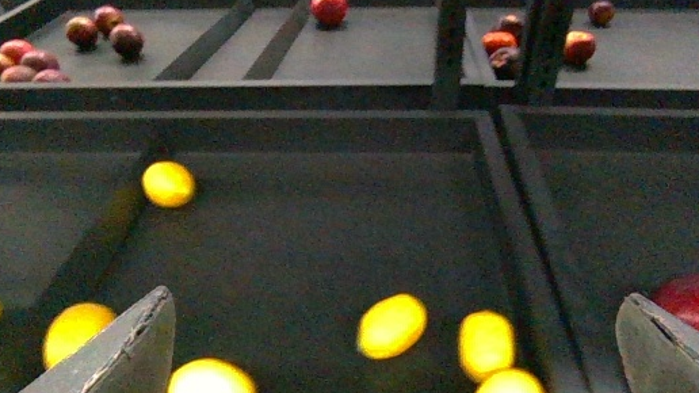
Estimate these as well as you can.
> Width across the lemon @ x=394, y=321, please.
~59 millimetres
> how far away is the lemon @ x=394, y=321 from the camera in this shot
~576 millimetres
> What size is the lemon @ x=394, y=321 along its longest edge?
~86 millimetres
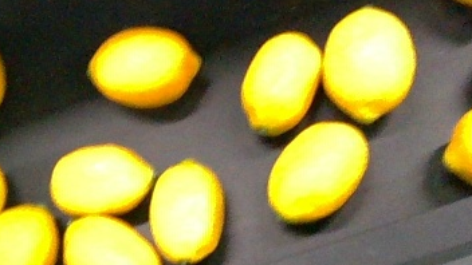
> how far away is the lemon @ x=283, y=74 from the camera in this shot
~386 millimetres
